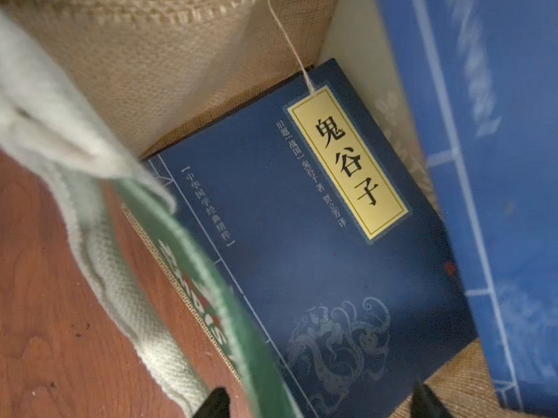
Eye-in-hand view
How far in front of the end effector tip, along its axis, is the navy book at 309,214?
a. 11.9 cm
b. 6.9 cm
a

